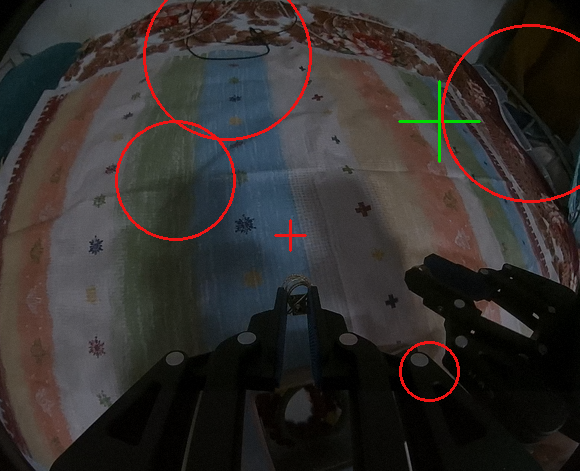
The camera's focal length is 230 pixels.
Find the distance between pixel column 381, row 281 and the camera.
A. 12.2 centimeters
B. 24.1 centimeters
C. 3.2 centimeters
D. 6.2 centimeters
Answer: B. 24.1 centimeters
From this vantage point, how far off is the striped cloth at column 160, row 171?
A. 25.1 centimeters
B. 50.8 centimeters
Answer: A. 25.1 centimeters
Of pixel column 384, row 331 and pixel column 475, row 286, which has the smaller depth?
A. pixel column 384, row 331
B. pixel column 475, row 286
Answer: B. pixel column 475, row 286
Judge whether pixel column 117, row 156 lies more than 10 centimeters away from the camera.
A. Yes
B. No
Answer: A. Yes
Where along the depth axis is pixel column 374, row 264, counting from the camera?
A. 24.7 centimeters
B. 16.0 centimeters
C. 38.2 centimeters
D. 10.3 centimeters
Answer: A. 24.7 centimeters
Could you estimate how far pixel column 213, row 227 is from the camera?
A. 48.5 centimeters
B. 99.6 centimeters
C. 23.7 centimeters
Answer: C. 23.7 centimeters
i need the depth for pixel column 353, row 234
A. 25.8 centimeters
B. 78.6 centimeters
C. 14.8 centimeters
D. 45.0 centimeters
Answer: A. 25.8 centimeters
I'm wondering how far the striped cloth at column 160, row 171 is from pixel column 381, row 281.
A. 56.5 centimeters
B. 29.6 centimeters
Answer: B. 29.6 centimeters
